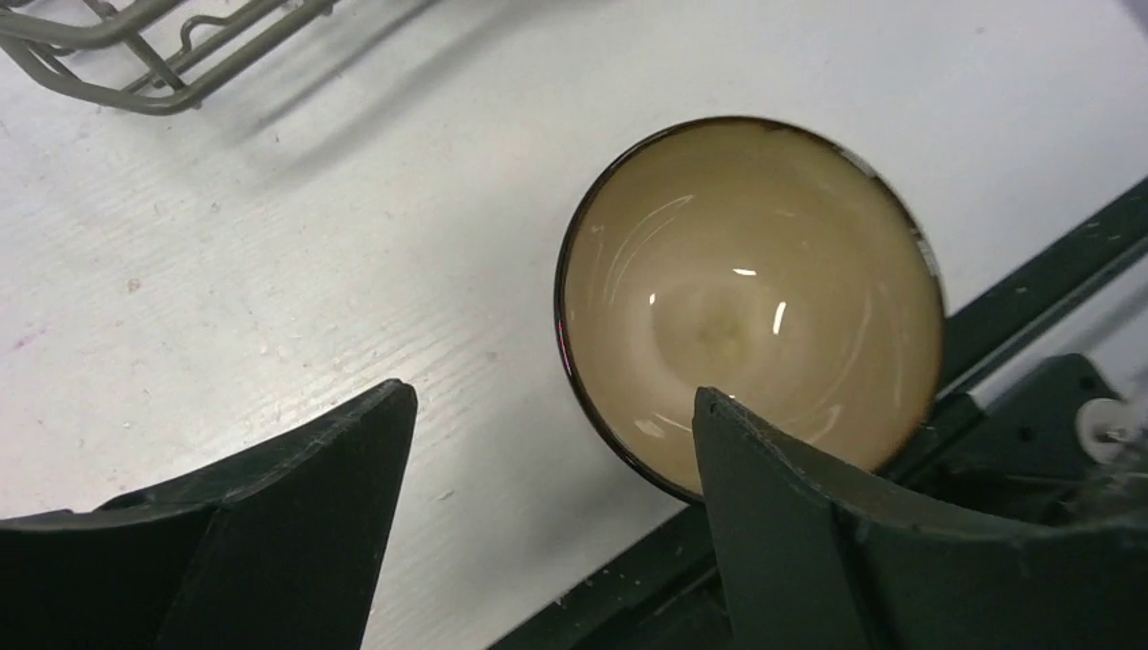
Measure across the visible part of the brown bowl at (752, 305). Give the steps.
True size ≈ 12.5 cm
Opposite edges: (559, 333), (935, 270)
Apparent size = √((935 - 559)² + (333 - 270)²) = 381 px
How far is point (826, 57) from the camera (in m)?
0.279
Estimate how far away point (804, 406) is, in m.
0.209
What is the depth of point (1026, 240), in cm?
27.4
